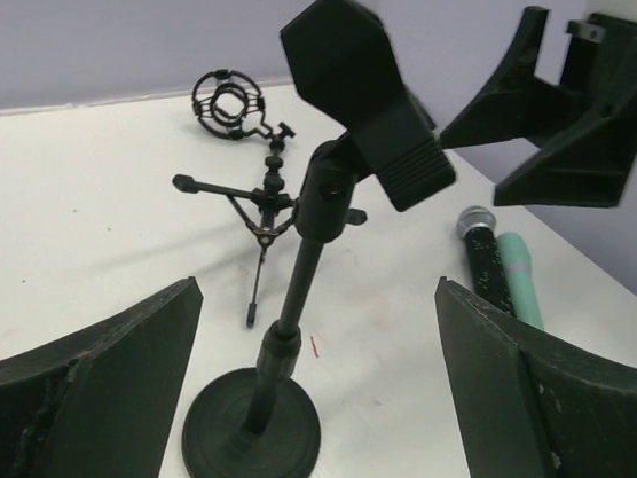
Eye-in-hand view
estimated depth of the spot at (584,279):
0.615 meters.
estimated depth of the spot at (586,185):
0.277 meters.
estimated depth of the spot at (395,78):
0.152 meters.
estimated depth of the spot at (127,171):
0.554 meters.
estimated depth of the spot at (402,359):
0.452 meters.
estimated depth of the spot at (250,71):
0.787 meters.
